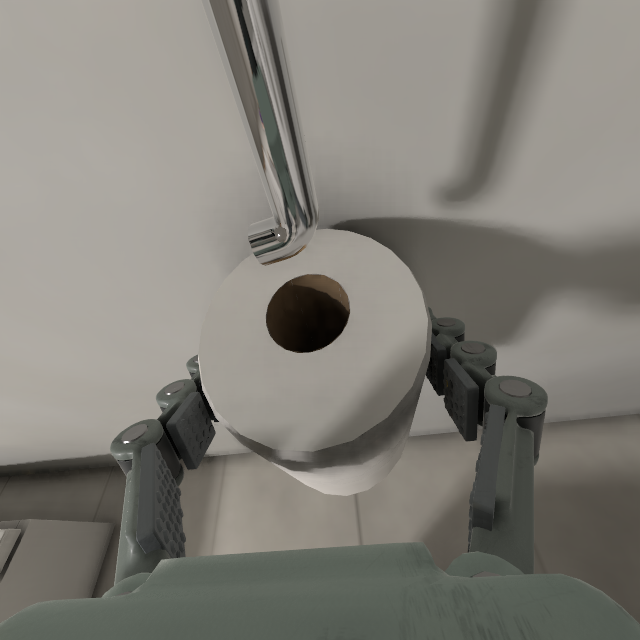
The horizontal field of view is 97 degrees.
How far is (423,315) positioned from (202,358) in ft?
0.27

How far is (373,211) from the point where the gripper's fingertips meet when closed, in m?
0.08

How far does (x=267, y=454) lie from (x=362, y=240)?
0.316 ft

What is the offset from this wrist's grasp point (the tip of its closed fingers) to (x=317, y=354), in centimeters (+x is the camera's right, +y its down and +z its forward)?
(-0.3, -0.3, -5.3)

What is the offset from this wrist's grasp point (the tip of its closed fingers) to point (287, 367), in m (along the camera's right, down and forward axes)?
(-0.013, 0.002, -0.054)

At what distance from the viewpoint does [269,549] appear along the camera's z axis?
1.496 feet

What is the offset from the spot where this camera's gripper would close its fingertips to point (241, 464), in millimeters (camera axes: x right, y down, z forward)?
(-155, 267, 395)

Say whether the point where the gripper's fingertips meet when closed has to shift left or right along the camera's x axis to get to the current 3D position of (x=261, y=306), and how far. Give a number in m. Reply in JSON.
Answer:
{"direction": "left", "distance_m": 0.026}

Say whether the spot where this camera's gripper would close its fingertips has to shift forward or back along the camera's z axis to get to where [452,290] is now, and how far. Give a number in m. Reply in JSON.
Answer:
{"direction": "forward", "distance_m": 0.063}

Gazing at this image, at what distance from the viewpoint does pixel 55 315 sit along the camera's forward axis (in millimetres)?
212

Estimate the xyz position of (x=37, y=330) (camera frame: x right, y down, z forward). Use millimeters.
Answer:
(-227, 8, 225)

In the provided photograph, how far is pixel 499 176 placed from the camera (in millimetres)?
145

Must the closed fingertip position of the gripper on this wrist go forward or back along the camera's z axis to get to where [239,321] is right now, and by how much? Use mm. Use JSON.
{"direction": "back", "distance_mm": 37}

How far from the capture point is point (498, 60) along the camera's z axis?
10.9 cm

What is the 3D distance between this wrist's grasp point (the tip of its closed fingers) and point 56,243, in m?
0.17

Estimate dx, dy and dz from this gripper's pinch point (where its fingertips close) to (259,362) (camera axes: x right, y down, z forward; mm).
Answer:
(-23, 0, -50)

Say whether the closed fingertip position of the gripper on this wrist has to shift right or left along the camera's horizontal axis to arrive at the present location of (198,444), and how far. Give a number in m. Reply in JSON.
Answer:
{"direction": "left", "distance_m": 0.048}

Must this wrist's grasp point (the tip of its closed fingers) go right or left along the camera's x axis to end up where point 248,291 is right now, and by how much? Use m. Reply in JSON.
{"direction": "left", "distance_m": 0.033}

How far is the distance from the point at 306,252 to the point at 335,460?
88 mm

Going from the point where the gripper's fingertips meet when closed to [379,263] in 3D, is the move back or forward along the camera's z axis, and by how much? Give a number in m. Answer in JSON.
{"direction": "back", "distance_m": 0.031}
